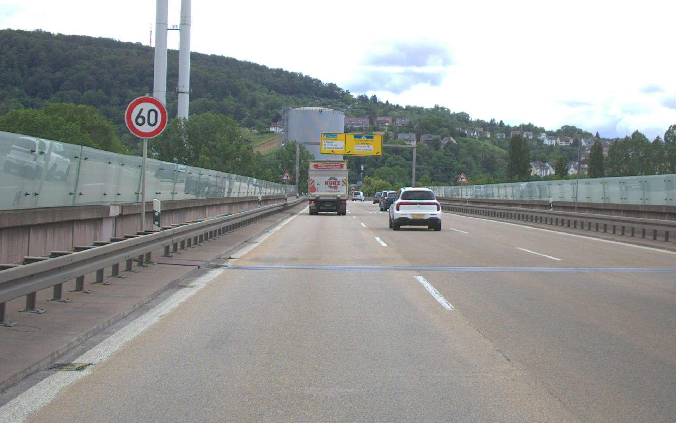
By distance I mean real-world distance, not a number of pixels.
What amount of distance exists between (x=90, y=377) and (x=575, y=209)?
48084 mm

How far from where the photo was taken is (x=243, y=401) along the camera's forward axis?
8.87m

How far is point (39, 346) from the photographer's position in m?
11.1

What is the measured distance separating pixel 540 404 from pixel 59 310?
22.8 feet

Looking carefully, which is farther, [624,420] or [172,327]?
[172,327]

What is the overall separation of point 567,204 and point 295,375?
160 ft

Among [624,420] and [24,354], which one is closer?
[624,420]

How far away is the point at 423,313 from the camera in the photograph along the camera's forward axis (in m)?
15.3

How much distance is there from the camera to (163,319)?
46.7 feet

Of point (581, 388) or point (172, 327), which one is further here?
point (172, 327)

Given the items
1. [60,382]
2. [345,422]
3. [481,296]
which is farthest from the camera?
[481,296]

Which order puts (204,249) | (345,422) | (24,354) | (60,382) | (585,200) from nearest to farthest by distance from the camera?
1. (345,422)
2. (60,382)
3. (24,354)
4. (204,249)
5. (585,200)

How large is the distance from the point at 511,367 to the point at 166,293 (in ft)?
25.2

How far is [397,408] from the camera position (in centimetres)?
866

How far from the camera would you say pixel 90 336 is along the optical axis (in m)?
12.0

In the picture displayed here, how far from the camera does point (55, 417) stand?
8.11m

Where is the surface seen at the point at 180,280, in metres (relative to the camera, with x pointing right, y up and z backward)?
(-2.46, -1.06, -18.81)

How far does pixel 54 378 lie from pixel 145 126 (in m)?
12.0

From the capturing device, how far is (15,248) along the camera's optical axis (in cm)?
1591

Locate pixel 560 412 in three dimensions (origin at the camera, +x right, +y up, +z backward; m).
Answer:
(1.55, -1.40, -8.44)

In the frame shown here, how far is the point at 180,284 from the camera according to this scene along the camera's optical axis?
60.9 ft

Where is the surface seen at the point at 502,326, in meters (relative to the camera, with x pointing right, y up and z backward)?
(1.88, -1.30, -13.83)

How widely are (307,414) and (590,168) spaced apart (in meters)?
42.0
